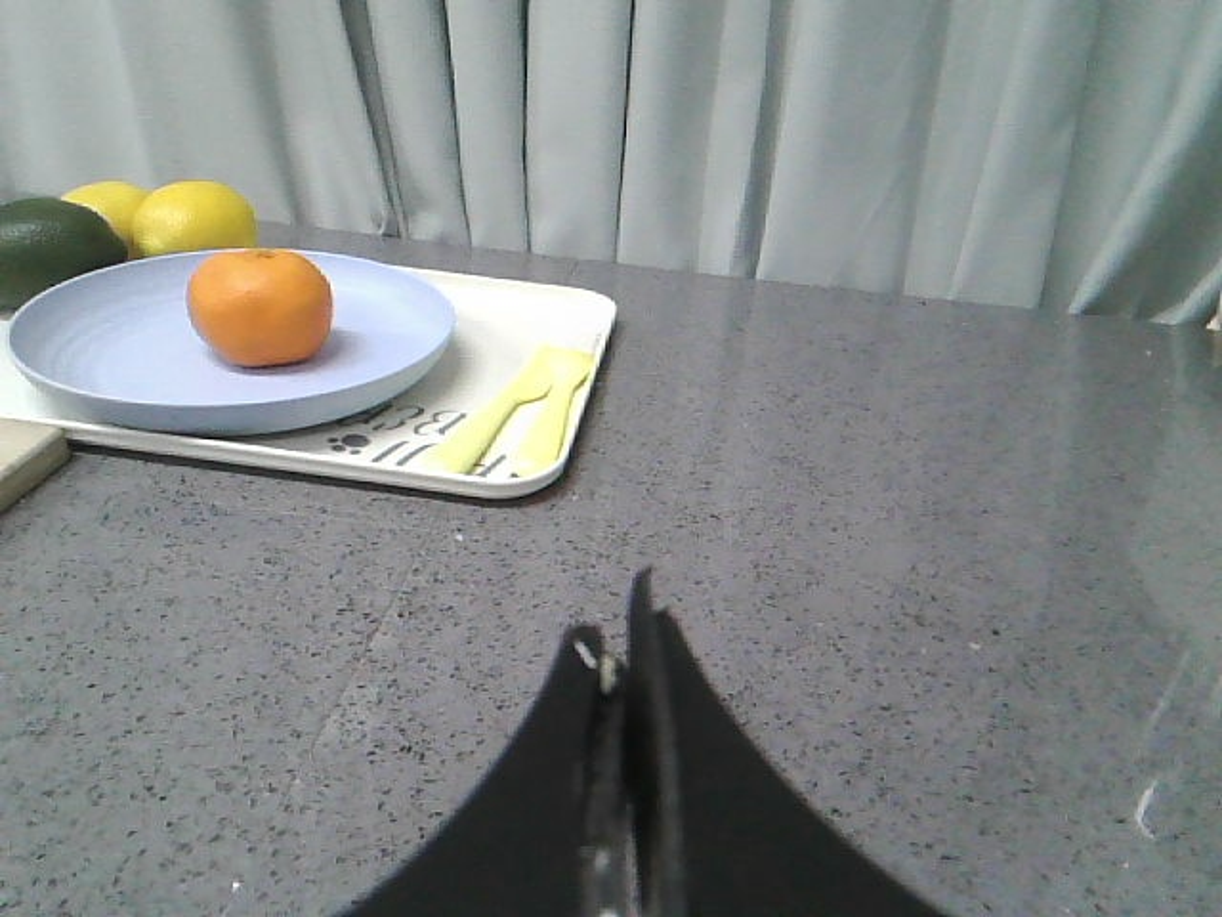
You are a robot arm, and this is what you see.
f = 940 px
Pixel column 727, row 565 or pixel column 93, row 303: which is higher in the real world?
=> pixel column 93, row 303
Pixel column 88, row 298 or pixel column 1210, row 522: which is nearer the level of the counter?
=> pixel column 1210, row 522
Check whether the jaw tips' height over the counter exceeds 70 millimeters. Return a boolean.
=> True
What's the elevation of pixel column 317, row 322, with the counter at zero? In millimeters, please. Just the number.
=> 35
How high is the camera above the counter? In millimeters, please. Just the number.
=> 236
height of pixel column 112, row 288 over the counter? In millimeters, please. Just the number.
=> 25
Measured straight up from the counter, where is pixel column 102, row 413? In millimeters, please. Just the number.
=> 20
